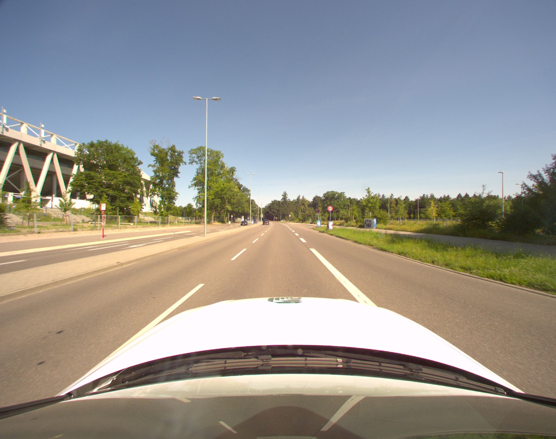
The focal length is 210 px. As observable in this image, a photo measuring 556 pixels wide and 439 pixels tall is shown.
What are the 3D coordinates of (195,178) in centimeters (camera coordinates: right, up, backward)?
(-2380, 1093, -5717)

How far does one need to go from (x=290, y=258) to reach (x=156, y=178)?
4924 centimetres

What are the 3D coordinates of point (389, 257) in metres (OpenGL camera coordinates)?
(4.40, -1.59, -8.48)

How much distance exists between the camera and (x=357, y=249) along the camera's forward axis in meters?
10.7

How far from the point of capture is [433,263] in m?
7.31

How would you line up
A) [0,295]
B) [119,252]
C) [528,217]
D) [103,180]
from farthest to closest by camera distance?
1. [103,180]
2. [528,217]
3. [119,252]
4. [0,295]

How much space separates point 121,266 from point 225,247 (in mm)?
5175

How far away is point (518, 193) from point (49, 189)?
11673cm

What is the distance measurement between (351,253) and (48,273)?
10.4 m

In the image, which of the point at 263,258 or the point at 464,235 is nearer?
the point at 263,258

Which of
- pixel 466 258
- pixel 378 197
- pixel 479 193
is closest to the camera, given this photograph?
pixel 466 258

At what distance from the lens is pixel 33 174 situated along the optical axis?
65.8m

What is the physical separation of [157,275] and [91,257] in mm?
5917

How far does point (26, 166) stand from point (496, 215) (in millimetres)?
92877

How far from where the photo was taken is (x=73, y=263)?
7.22 metres

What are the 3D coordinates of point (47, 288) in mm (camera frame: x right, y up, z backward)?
(-5455, -1611, -4831)

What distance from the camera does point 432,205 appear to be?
63.3m

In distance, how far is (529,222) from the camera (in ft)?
38.6

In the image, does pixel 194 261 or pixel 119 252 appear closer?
pixel 194 261

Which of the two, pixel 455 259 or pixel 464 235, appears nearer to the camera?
pixel 455 259

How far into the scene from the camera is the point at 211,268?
6643 millimetres

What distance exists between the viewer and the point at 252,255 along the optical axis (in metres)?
8.98

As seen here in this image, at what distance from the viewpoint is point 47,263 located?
816cm
